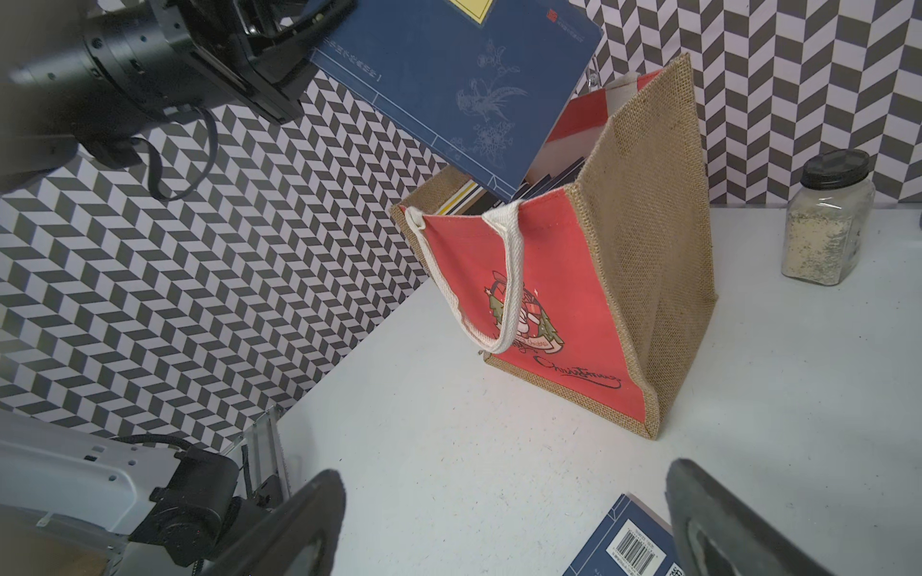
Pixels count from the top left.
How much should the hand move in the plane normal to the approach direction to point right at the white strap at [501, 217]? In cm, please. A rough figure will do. right: 2; up: 4
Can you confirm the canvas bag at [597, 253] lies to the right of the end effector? Yes
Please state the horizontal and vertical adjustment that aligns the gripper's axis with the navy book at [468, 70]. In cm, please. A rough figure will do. left: 1; up: 12
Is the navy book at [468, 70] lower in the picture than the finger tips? No
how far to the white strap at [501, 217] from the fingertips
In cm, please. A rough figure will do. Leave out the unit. 15
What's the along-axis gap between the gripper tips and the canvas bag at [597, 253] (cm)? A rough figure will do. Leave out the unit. 12
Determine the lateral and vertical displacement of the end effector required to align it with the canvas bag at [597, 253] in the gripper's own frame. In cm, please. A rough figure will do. right: 7; up: 2
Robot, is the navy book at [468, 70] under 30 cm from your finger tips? Yes
